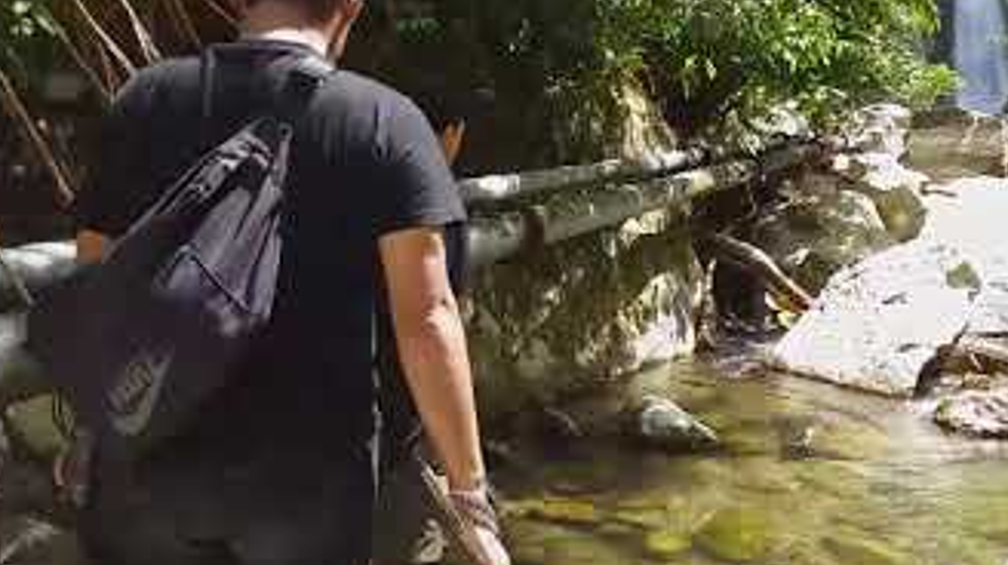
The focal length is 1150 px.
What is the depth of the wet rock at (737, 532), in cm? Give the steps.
Opposite edges: (693, 538), (772, 538)
Actual span ~ 29.6 cm
Span in pixels = 772 - 693 = 79 px
Depth = focal length * actual span / span in pixels = 1150 * 29.6 / 79 = 430.9 cm
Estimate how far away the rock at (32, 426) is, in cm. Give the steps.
Opposite edges: (28, 398), (51, 457)
Actual span ~ 21.1 cm
Span in pixels = sqrt((51 - 28)**2 + (457 - 398)**2) = 63 px
Depth = focal length * actual span / span in pixels = 1150 * 21.1 / 63 = 385.2 cm
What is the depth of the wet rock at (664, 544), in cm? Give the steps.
Opposite edges: (642, 544), (692, 544)
Actual span ~ 18.1 cm
Span in pixels = 692 - 642 = 50 px
Depth = focal length * actual span / span in pixels = 1150 * 18.1 / 50 = 416.3 cm
